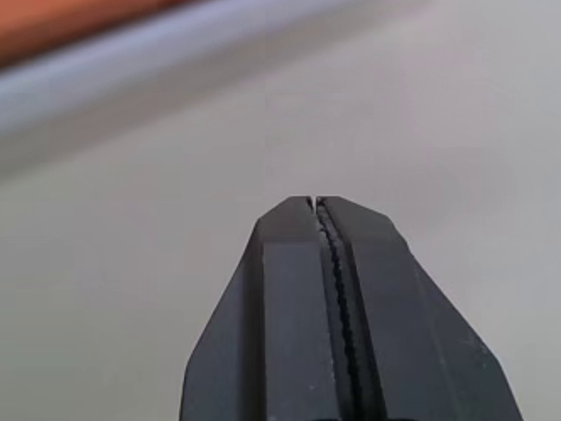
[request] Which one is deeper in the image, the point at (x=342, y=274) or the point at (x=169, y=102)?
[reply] The point at (x=169, y=102).
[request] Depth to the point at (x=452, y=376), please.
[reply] About 65 mm.
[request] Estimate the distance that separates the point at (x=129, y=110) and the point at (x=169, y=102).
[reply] About 10 mm.
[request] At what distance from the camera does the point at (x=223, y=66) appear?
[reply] About 157 mm.
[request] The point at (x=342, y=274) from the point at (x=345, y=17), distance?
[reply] About 111 mm.
